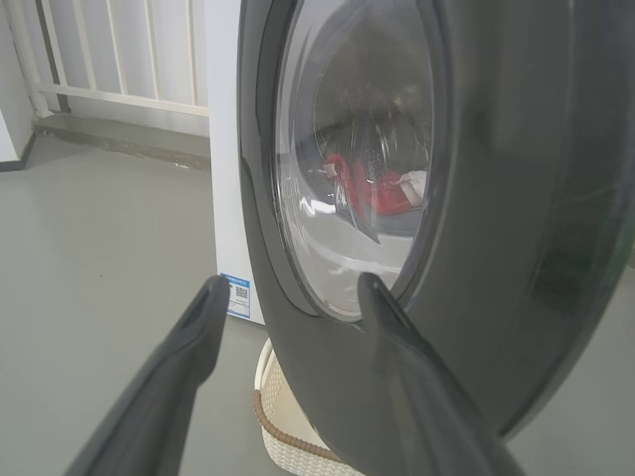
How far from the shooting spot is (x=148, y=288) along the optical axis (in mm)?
775

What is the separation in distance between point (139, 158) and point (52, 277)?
2.831ft

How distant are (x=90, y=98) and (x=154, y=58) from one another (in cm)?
44.9

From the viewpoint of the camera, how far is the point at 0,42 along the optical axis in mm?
1156

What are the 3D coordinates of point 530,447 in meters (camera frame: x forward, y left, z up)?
(0.567, -0.379, -0.373)

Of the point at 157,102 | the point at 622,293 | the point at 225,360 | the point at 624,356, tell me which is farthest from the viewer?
the point at 157,102

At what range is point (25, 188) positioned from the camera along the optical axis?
45.23 inches

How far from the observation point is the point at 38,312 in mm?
661

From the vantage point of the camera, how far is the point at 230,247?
607 millimetres

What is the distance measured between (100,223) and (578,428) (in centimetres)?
133.4

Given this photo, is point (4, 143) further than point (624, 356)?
Yes

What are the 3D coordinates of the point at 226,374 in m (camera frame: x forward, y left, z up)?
(0.604, 0.176, -0.267)

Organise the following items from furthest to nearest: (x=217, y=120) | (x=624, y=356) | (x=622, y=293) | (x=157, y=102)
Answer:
(x=157, y=102) > (x=622, y=293) > (x=624, y=356) > (x=217, y=120)

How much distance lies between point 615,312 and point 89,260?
4.907 ft

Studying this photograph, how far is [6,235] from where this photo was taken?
0.885 m

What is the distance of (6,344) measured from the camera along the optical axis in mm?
581

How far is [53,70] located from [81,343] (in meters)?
1.384

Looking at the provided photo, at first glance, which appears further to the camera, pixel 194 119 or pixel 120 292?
pixel 194 119

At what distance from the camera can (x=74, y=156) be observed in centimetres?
143.8

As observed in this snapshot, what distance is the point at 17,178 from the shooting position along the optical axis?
1.208m

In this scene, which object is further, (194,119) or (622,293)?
(194,119)

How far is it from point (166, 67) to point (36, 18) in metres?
0.588

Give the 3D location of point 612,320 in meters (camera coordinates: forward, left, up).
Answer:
(0.910, -0.816, -0.230)
